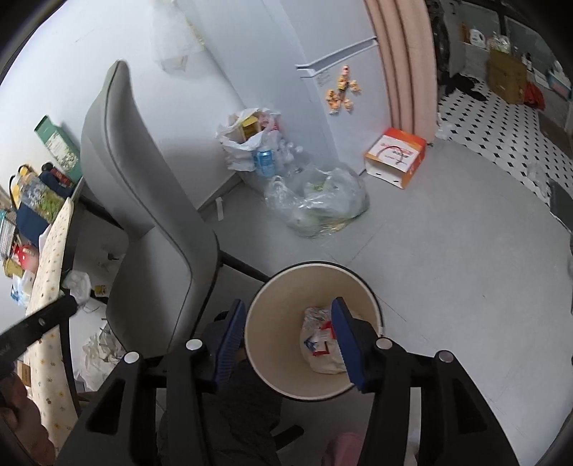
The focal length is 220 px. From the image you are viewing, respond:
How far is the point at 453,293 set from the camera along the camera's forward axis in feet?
1.925

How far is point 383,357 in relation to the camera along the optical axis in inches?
2.77

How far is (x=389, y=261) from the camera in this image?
2.420ft

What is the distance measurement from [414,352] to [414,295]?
0.634 feet

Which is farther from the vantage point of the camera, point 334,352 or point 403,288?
point 403,288

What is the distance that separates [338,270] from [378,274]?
44.3 cm

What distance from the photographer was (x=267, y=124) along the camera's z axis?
845 mm

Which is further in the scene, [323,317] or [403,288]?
[403,288]

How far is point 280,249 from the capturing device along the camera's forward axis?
0.936 meters

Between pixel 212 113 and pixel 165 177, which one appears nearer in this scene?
pixel 165 177

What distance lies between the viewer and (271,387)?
1.024 ft

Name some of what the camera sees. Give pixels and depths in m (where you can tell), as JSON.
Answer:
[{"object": "red paper wrapper", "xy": [322, 341], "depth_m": 0.514}, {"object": "orange box", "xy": [396, 156], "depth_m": 0.798}, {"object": "white fridge", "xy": [340, 54]}]

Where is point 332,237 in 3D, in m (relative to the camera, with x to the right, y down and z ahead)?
(0.186, -0.036, 0.869)

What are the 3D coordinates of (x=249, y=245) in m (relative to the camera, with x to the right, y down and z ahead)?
(-0.171, -0.003, 1.006)

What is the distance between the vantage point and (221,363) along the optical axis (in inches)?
2.93

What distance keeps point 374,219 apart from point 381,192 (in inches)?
5.70

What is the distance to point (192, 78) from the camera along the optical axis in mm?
712

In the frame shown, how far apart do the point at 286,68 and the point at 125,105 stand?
1.715 ft
